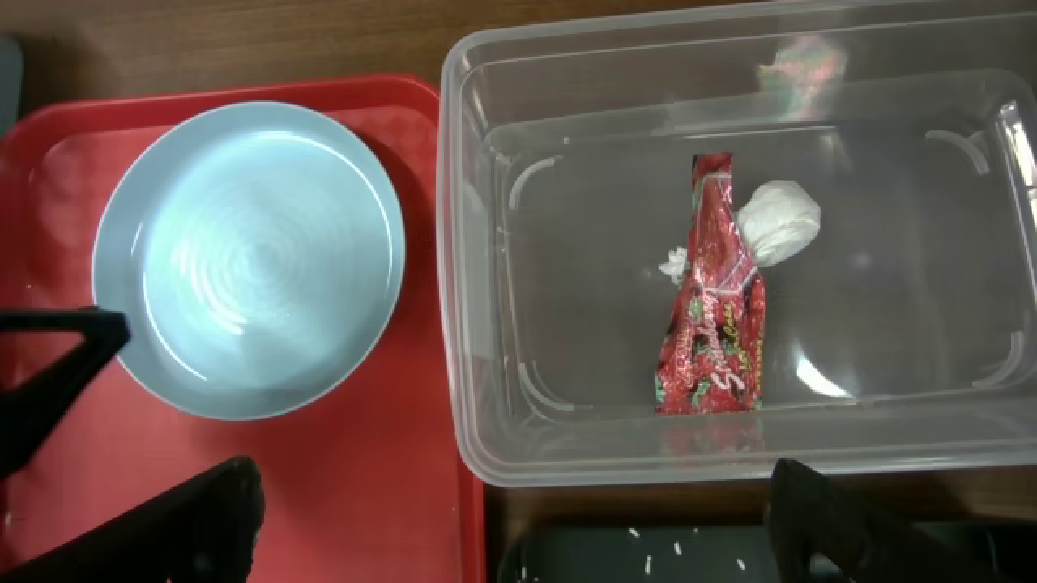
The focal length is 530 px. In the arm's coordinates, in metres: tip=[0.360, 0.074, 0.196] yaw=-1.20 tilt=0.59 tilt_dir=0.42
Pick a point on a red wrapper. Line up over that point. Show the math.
Red wrapper: at (710, 361)
Going straight down, the gripper lands at: (527, 409)
Offset right in the image ≈ 0.095 m
Offset up in the image ≈ 0.026 m
Image right, in the arm's axes = (cos(yaw), sin(yaw)) = (cos(-1.20), sin(-1.20)) = (0.362, -0.932)
Image up, in the arm's axes = (-sin(yaw), cos(yaw)) = (0.932, 0.362)
Move = offset right × image right + offset up × image up = 0.095 × (0.362, -0.932) + 0.026 × (0.932, 0.362) = (0.059, -0.079) m
Goal = tip + move = (0.360, 0.074) + (0.059, -0.079) = (0.419, -0.005) m
Distance to move = √(0.059² + (-0.079)²) = 0.099 m
Lined up already (within 0.02 m)? 0.099 ≥ 0.02, so no
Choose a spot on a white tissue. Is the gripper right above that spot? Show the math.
White tissue: at (780, 217)
Going straight down, the gripper lands at: (527, 409)
Offset right in the image ≈ 0.130 m
Offset up in the image ≈ 0.099 m
Image right, in the arm's axes = (cos(yaw), sin(yaw)) = (cos(-1.20), sin(-1.20)) = (0.362, -0.932)
Image up, in the arm's axes = (-sin(yaw), cos(yaw)) = (0.932, 0.362)
Move = offset right × image right + offset up × image up = 0.130 × (0.362, -0.932) + 0.099 × (0.932, 0.362) = (0.139, -0.085) m
Goal = tip + move = (0.360, 0.074) + (0.139, -0.085) = (0.499, -0.011) m
Distance to move = √(0.139² + (-0.085)²) = 0.163 m
Lined up (within 0.02 m)? 0.163 ≥ 0.02, so no
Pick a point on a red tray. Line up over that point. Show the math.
Red tray: at (368, 483)
Going straight down, the gripper lands at: (527, 409)
Offset right in the image ≈ -0.088 m
Offset up in the image ≈ -0.042 m
Image right, in the arm's axes = (cos(yaw), sin(yaw)) = (cos(-1.20), sin(-1.20)) = (0.362, -0.932)
Image up, in the arm's axes = (-sin(yaw), cos(yaw)) = (0.932, 0.362)
Move = offset right × image right + offset up × image up = -0.088 × (0.362, -0.932) + (-0.042) × (0.932, 0.362) = (-0.071, 0.067) m
Goal = tip + move = (0.360, 0.074) + (-0.071, 0.067) = (0.289, 0.141) m
Distance to move = √((-0.071)² + 0.067²) = 0.098 m
Lined up already (within 0.02 m)? 0.098 ≥ 0.02, so no
